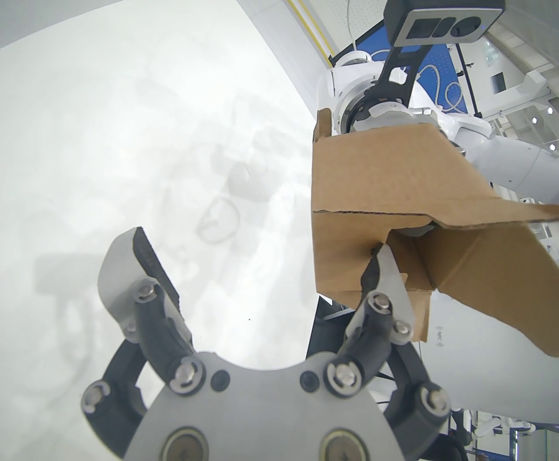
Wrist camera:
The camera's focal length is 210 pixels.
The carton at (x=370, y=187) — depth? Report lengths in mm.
That's 103 mm.
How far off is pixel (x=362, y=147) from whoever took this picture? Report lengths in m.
0.127 m from the camera.
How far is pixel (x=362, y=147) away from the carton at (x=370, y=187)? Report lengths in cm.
I'd say 4.0 cm.
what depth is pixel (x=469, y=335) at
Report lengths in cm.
34.7 cm or so.
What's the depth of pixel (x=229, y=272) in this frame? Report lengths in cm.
Estimated at 31.9 cm.
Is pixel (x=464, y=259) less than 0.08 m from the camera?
no
